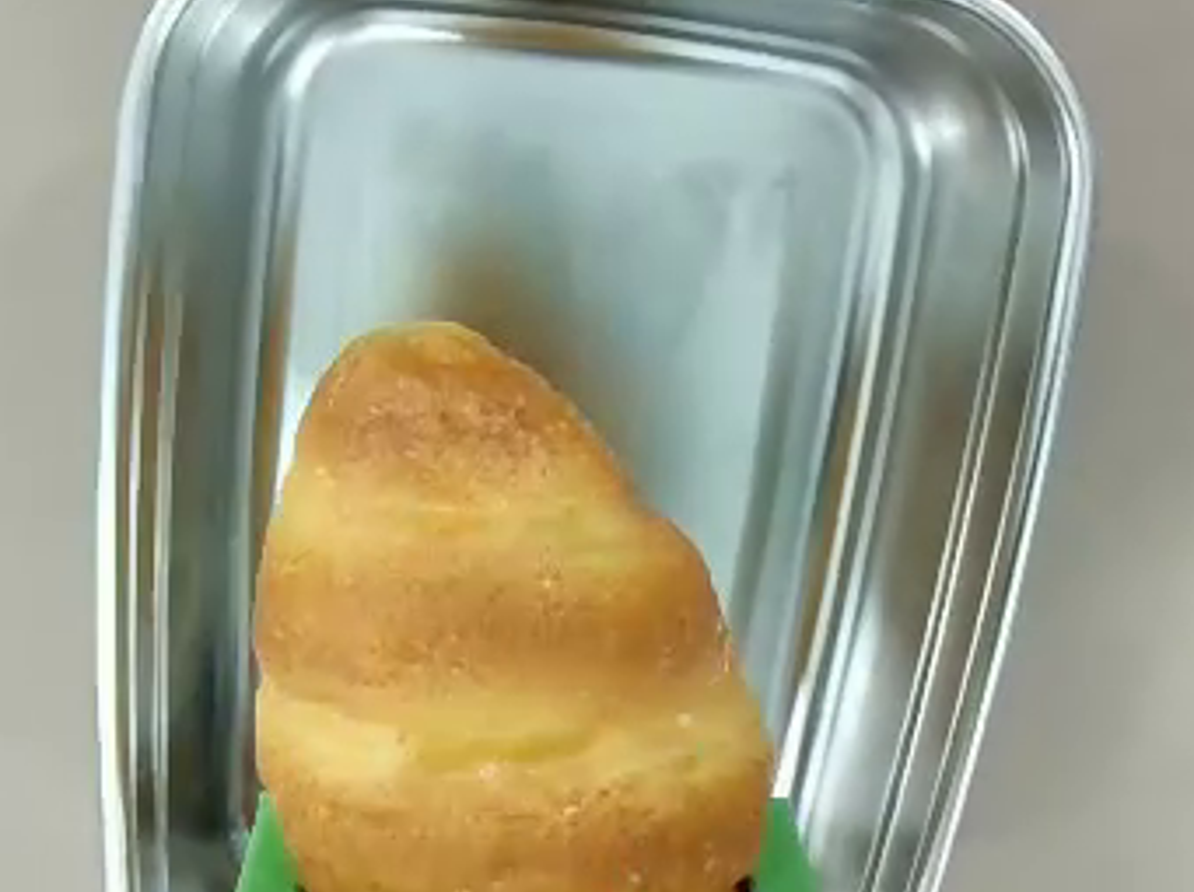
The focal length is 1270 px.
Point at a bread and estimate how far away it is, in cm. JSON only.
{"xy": [509, 746], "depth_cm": 11.1}
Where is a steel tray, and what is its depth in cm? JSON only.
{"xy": [611, 215], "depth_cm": 20.6}
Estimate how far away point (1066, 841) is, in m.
0.250
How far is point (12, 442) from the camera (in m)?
0.216
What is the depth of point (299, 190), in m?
0.201
